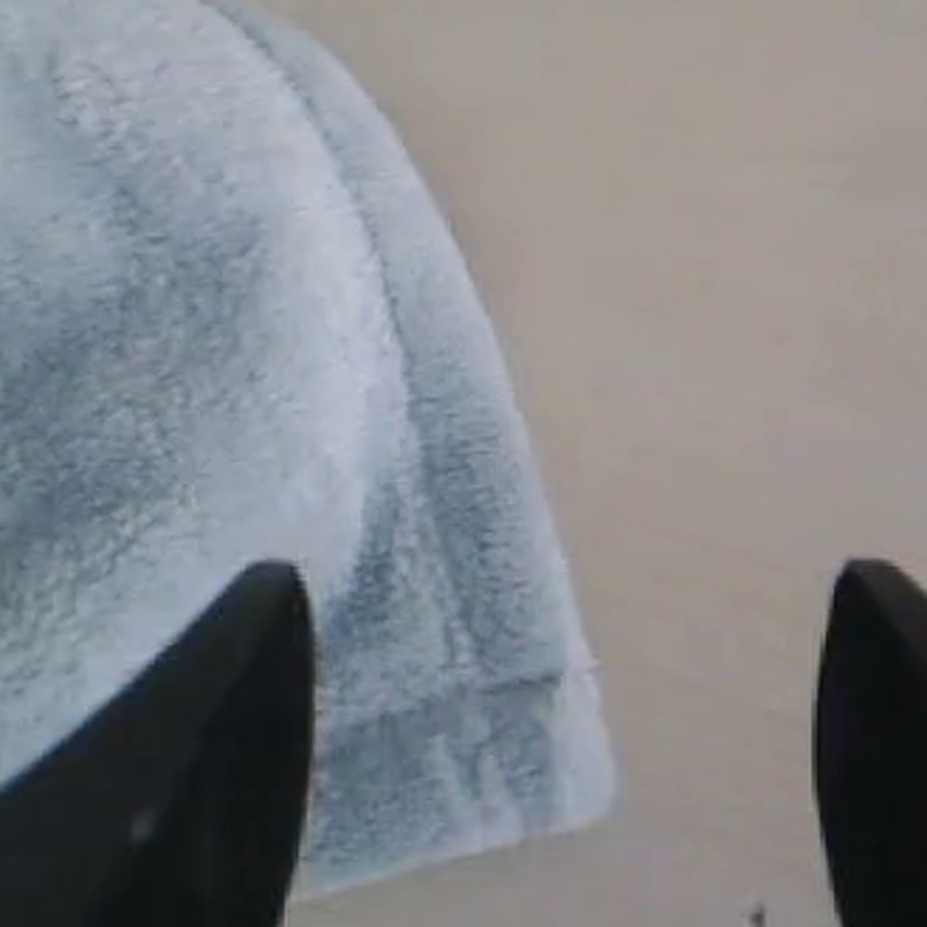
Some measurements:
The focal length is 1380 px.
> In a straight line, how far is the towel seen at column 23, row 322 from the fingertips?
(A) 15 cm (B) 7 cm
A
